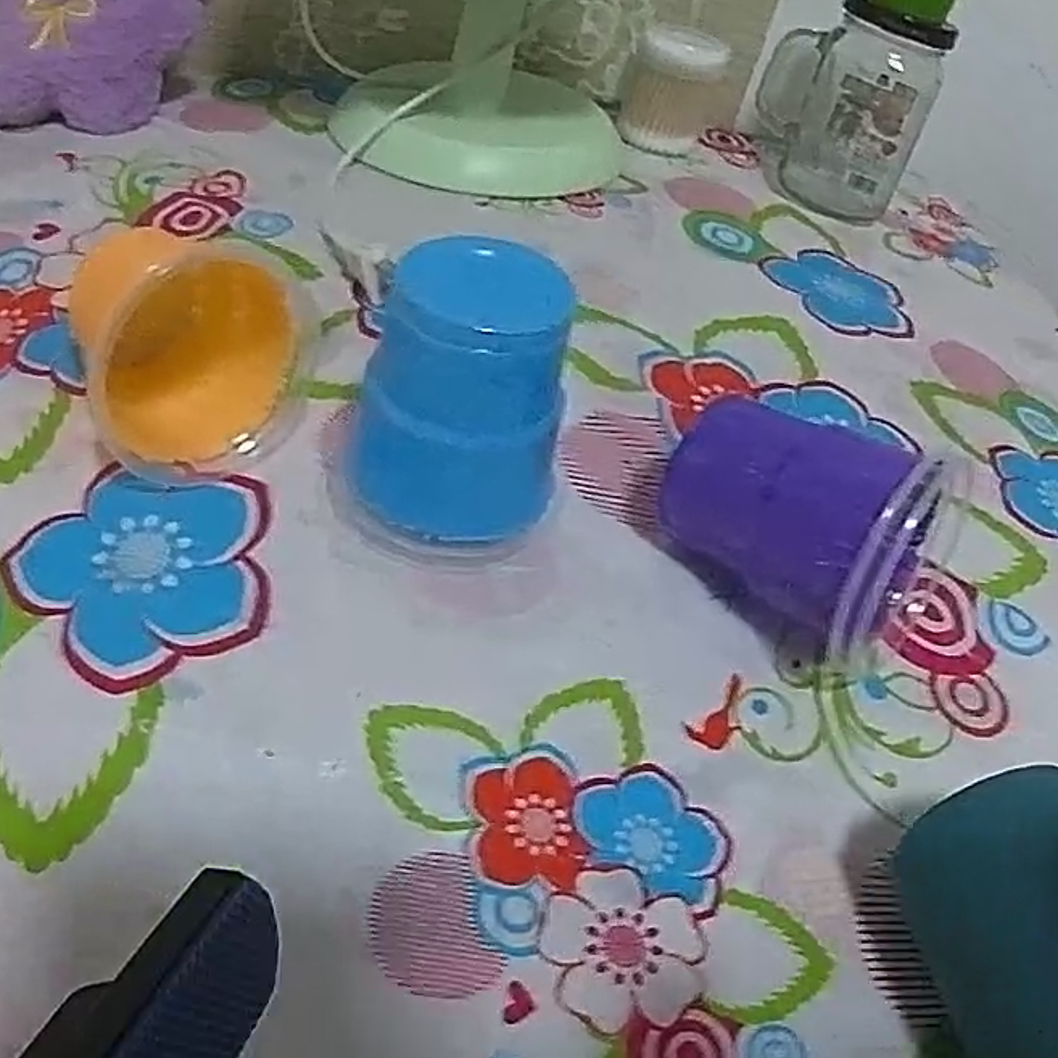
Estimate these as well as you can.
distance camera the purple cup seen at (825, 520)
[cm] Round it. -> 27 cm
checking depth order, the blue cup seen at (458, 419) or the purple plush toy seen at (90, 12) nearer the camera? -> the blue cup
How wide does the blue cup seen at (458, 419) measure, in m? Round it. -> 0.06 m
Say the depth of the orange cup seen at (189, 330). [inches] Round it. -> 12 in
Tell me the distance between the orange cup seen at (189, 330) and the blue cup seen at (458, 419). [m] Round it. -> 0.13 m
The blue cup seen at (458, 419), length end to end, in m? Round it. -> 0.09 m
